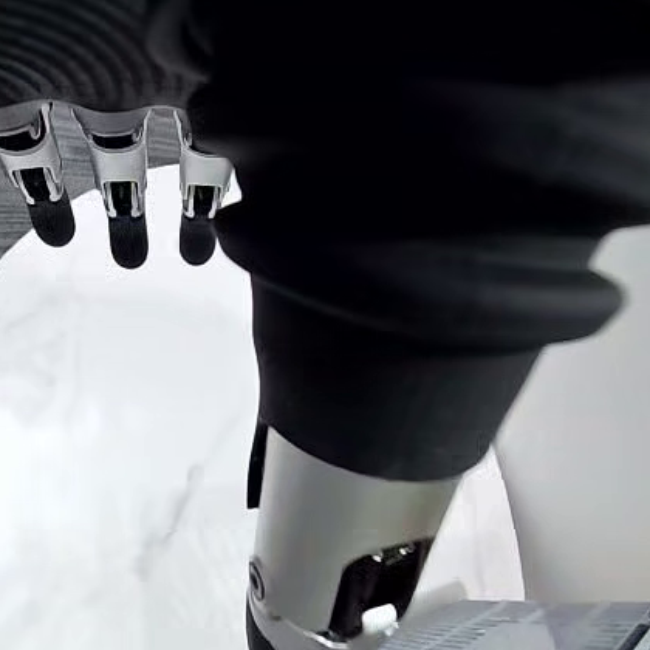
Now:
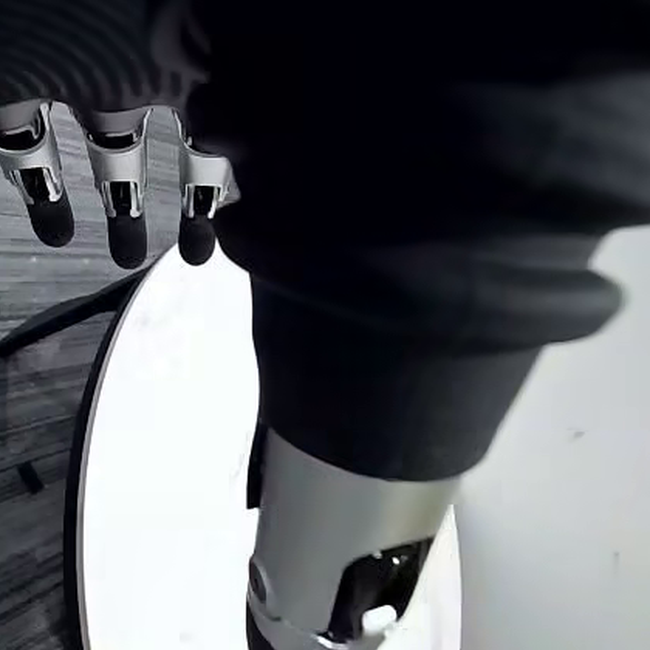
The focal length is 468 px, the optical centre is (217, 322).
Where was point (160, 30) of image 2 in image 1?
on the gripper
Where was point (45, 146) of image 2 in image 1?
on the gripper
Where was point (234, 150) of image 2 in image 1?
on the gripper
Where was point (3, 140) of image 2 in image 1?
on the gripper
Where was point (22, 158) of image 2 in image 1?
on the gripper
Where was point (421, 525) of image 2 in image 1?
on the gripper
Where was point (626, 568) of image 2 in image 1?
out of view
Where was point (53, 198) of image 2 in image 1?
on the gripper
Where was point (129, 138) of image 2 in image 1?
on the gripper
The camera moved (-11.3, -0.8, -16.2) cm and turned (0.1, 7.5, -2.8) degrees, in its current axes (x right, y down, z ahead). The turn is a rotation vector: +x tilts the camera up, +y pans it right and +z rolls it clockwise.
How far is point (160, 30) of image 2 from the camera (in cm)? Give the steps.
Same point in image 1: it moves with the camera, so can't triangulate
Depth ≈ 6.4 cm
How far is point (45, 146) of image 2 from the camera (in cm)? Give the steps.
Same point in image 1: it moves with the camera, so can't triangulate
Depth ≈ 14.4 cm
